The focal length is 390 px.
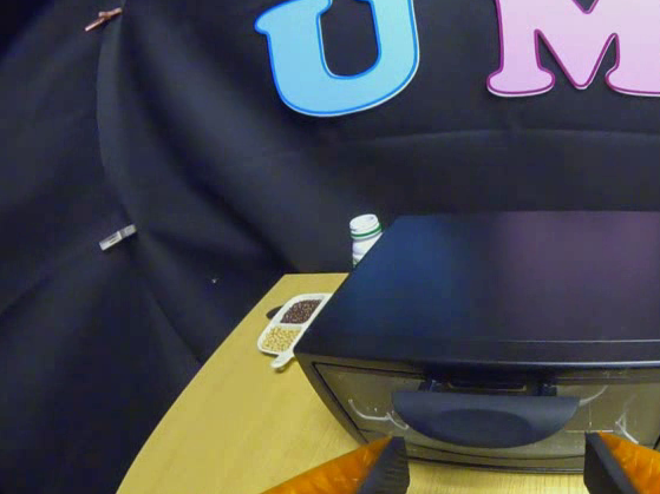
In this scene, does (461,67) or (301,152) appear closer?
(461,67)

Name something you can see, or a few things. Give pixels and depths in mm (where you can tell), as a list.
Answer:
- toaster oven (542, 317): 206 mm
- small white tray (293, 323): 620 mm
- white bottle (365, 235)

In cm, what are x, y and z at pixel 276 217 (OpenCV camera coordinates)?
(-12.7, -7.8, 90.0)

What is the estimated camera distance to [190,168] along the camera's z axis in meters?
0.912

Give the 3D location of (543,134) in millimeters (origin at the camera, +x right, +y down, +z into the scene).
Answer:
(377, -257, 623)

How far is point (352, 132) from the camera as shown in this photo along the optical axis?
77.5 centimetres

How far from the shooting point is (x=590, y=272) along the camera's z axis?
227 mm

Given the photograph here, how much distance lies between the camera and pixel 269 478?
351 mm

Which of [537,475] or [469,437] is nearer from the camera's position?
[469,437]

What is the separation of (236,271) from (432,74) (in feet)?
2.238

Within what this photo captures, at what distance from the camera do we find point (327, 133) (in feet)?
2.619

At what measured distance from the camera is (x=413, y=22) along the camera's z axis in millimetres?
618

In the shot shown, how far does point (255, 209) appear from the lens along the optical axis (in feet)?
2.935

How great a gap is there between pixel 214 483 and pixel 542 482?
364mm

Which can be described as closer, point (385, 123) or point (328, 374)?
point (328, 374)

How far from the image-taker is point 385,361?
0.224m

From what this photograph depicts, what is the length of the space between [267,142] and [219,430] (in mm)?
647

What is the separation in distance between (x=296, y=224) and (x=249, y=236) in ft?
0.481
